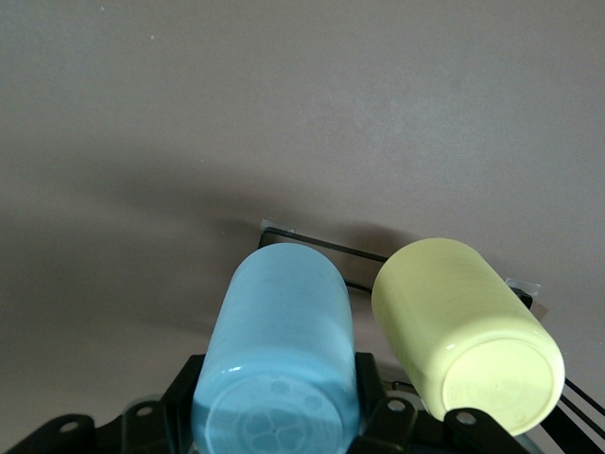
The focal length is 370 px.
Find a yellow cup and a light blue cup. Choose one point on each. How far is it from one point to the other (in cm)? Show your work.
Yellow cup: at (471, 349), depth ≈ 14.4 cm
Light blue cup: at (276, 392), depth ≈ 12.5 cm
Difference across the image ≈ 7.6 cm
Depth difference = 14.4 − 12.5 = 1.9 cm
Straight-line distance = √(difference across the image² + depth difference²) = √(7.6² + 1.9²) = 7.8 cm
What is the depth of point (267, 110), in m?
0.28
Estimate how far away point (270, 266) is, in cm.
19.3
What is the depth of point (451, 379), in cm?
14.7
